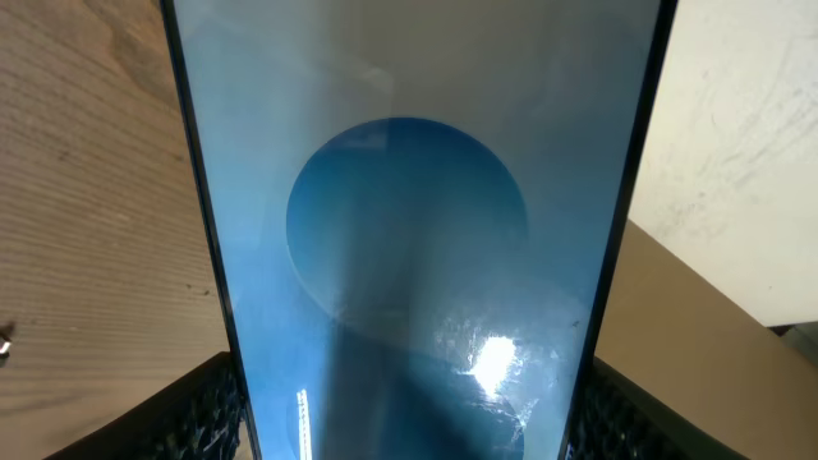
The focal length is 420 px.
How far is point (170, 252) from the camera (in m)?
0.211
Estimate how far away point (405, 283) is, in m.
0.078
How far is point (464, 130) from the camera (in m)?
0.068
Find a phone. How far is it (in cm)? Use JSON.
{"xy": [416, 128], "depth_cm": 6.8}
